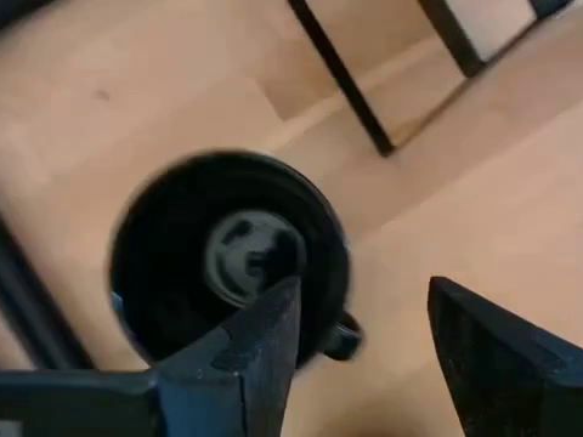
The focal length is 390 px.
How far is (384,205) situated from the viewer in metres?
0.257

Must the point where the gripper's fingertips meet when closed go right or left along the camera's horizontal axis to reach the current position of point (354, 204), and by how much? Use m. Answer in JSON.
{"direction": "right", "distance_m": 0.022}

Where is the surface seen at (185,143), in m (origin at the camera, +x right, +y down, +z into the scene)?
(-0.068, -0.048, 0.262)

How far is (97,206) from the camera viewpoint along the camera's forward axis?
26.2 centimetres

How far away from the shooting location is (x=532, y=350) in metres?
0.062

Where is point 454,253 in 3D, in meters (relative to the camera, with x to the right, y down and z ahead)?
(0.110, 0.023, 0.255)

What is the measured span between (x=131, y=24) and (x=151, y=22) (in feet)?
0.040

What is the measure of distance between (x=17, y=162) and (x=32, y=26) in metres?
0.087

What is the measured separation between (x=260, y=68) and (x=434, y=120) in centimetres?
12.0

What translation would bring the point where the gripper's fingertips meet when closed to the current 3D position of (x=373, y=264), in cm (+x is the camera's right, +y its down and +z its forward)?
(3.5, 1.0, 14.8)

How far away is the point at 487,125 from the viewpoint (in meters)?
0.256

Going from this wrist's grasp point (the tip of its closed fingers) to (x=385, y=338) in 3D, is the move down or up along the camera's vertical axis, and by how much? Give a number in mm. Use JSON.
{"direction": "down", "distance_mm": 59}

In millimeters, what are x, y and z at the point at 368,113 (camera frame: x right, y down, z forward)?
(52, -70, 259)

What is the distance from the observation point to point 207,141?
26.2 centimetres

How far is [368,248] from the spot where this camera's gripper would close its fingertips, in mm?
152

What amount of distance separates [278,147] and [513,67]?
0.556ft

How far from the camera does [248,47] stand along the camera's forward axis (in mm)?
262

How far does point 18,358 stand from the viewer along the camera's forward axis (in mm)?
264

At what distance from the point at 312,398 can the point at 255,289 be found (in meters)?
0.083

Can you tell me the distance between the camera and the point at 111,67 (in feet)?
0.861

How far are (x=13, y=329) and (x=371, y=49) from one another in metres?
0.289

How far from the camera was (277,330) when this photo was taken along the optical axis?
7.6 cm
